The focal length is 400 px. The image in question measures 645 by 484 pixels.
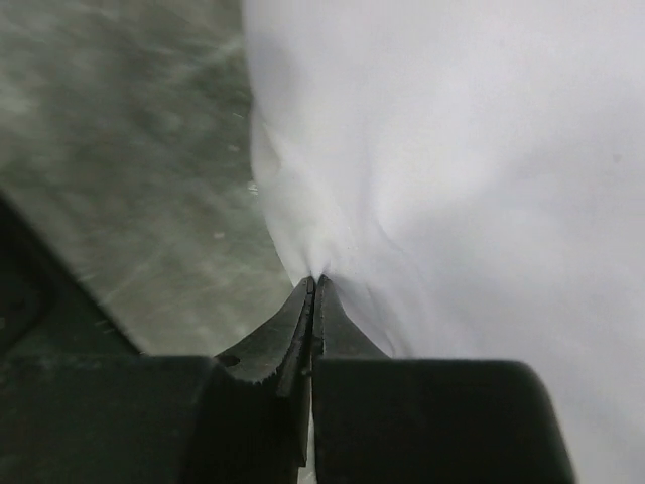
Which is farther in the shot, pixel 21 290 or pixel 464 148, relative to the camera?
pixel 21 290

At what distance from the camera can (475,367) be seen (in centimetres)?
3.3

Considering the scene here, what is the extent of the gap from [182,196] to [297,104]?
75 millimetres

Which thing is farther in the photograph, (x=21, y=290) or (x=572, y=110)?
(x=21, y=290)

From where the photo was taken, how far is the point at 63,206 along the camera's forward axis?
0.217 metres

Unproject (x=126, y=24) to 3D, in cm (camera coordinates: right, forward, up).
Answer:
(-10.3, 19.7, 10.8)

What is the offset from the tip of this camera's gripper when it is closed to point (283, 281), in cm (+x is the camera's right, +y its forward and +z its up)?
(-1.8, 5.1, -0.3)

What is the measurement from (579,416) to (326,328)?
153 millimetres

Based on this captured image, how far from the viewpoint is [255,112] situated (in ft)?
0.628

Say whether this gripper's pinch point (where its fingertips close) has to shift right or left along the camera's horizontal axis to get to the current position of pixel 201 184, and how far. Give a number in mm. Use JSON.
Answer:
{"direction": "left", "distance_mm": 61}

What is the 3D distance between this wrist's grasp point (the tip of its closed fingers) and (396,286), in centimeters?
5.1

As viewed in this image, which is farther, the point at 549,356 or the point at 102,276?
the point at 102,276

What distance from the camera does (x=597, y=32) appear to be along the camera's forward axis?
0.156m

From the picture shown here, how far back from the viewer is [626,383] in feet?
0.558

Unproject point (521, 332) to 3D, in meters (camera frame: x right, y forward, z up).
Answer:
(0.086, 0.178, -0.042)

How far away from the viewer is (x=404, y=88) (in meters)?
0.175

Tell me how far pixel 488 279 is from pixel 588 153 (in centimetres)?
6.7

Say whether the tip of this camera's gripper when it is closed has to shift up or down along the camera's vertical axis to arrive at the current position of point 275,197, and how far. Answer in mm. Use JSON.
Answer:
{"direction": "up", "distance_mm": 40}

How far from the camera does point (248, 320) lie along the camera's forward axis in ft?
0.676

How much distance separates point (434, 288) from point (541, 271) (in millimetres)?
46

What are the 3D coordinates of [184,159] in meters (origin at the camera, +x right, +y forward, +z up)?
(-0.074, 0.201, 0.041)

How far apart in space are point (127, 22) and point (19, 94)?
0.246 feet

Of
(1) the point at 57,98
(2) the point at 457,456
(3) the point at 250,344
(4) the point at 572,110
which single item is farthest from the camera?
(1) the point at 57,98

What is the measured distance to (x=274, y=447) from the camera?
61 millimetres

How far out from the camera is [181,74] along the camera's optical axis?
195mm

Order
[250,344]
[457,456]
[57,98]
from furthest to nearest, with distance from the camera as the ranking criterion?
[57,98], [250,344], [457,456]

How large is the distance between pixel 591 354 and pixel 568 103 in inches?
4.27
